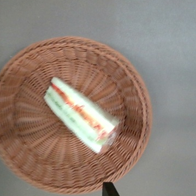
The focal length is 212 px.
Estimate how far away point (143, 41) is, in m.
0.394
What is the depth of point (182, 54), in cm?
39.7
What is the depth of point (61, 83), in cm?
36.6
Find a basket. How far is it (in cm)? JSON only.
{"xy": [13, 131], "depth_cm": 41.8}
